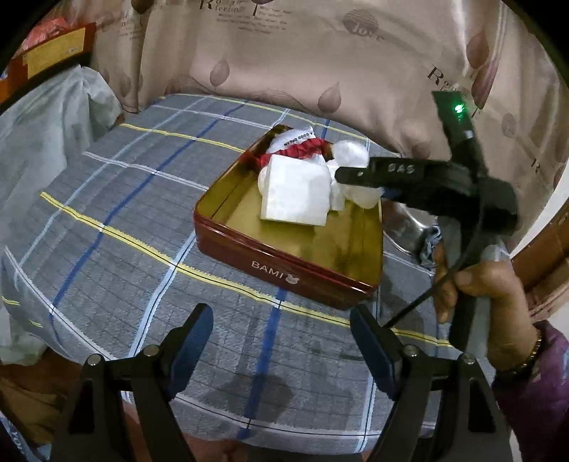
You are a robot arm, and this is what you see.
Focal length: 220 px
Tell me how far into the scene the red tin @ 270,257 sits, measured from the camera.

~17.7 centimeters

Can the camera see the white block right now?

Yes

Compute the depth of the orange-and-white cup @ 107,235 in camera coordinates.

I don't see an orange-and-white cup.

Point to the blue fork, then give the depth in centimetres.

I can't find the blue fork in this picture.

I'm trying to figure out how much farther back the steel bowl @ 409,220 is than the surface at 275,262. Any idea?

~9.4 centimeters

